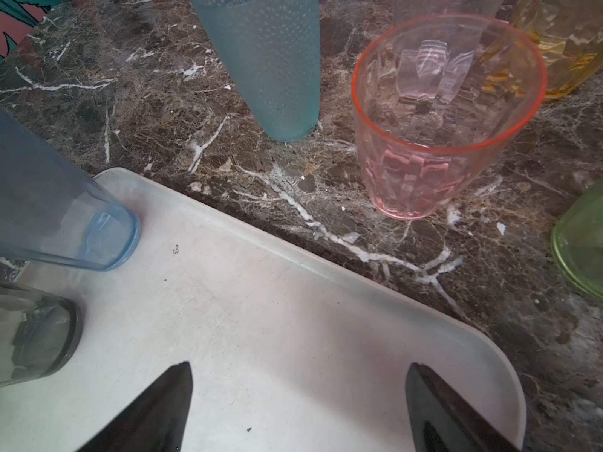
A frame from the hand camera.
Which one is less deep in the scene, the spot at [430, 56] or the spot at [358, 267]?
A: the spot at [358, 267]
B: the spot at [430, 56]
B

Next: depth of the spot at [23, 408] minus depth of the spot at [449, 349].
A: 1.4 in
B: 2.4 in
A

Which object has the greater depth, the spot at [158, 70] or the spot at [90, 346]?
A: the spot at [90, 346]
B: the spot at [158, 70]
B

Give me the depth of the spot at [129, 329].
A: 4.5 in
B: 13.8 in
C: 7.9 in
C

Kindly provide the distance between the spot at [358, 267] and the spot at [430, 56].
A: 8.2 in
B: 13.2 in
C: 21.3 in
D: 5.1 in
D

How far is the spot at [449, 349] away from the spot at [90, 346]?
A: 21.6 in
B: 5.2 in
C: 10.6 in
C

